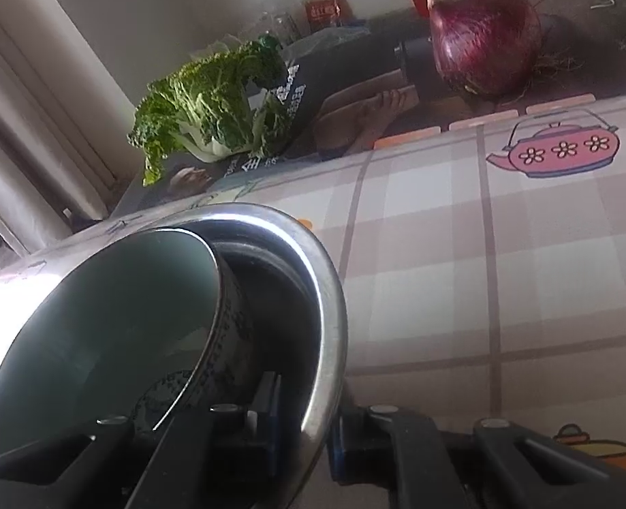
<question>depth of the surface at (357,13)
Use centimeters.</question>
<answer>176.3cm</answer>
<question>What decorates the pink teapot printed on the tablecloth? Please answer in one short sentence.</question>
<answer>It has a row of white flowers with yellow centers.</answer>
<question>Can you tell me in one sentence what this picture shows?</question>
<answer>A gripper holds the rim of a metal bowl with a pale green bowl or cup inside it, over a checked tablecloth with a leafy green vegetable and a red onion in the background.</answer>
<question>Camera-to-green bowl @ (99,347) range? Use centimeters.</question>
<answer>18.5cm</answer>
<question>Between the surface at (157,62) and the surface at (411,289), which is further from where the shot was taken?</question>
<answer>the surface at (157,62)</answer>
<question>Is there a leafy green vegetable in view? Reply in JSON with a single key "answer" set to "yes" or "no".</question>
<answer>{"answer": "yes"}</answer>
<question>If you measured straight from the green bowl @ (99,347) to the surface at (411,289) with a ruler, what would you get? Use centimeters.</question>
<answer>13.6cm</answer>
